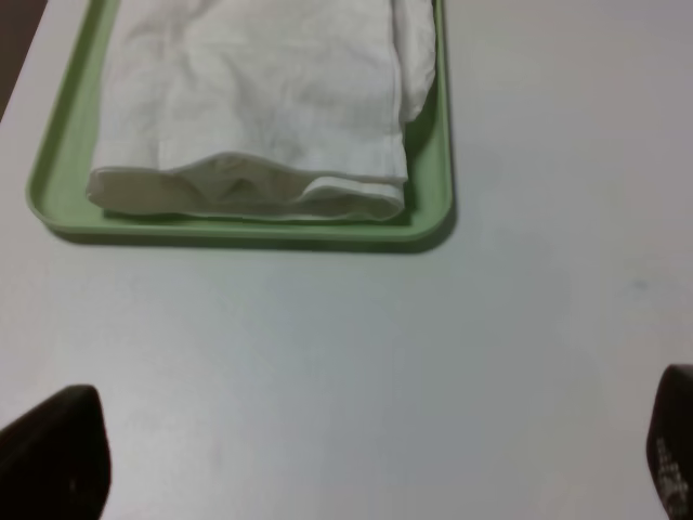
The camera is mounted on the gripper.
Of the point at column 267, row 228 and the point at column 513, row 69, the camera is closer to the point at column 267, row 228.
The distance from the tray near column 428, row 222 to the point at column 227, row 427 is 13.9 centimetres.
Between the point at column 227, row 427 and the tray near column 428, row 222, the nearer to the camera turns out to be the point at column 227, row 427.
